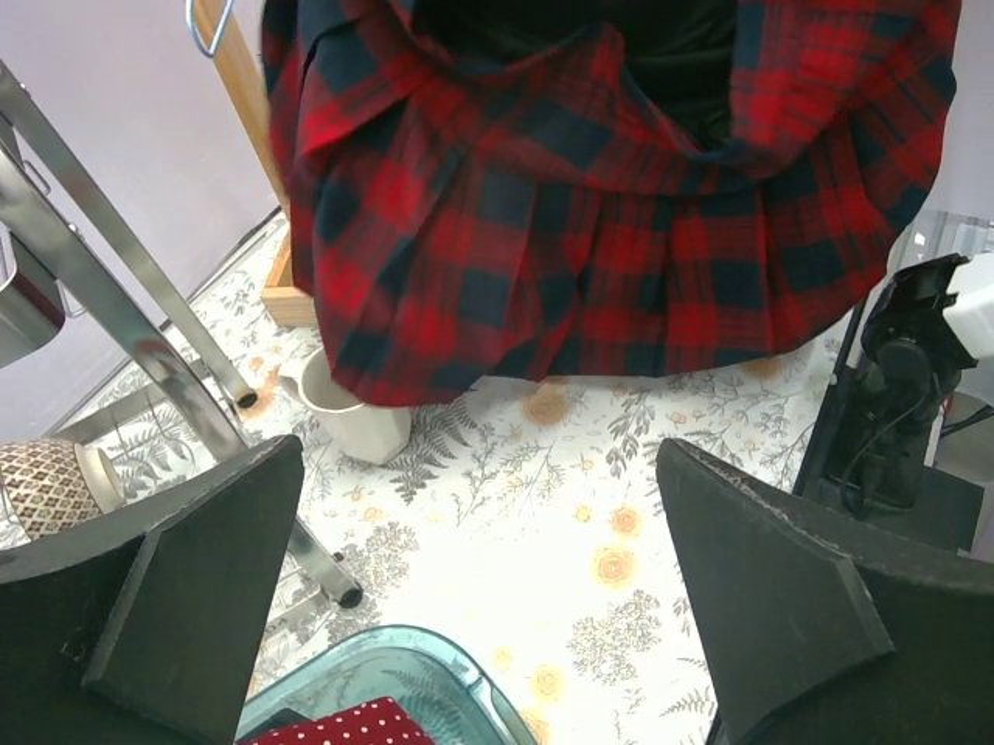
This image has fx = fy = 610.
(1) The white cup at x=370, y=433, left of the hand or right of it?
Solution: Looks like left.
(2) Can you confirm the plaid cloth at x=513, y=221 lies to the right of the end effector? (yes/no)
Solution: Yes
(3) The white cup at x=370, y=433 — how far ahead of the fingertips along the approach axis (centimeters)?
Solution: Something like 22.2cm.
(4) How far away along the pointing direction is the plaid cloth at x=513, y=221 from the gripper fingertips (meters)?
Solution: Still 0.316m.
